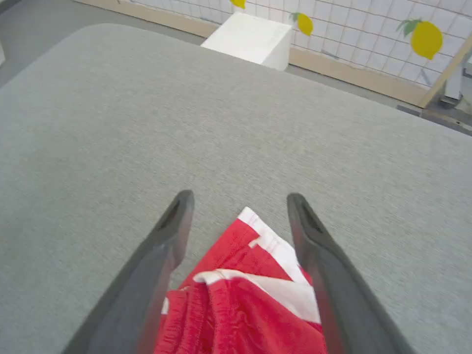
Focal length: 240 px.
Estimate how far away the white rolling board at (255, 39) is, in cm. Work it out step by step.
Actual size: about 24.7 cm
Edges: (218, 28), (289, 49)
Size in the image = sqrt((289 - 218)^2 + (49 - 28)^2) = 74 px
Distance from the camera = focal length * actual size / size in the image = 240 * 24.7 / 74 = 80.1 cm
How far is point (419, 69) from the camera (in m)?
0.671
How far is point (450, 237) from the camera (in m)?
0.229
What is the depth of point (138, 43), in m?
0.440
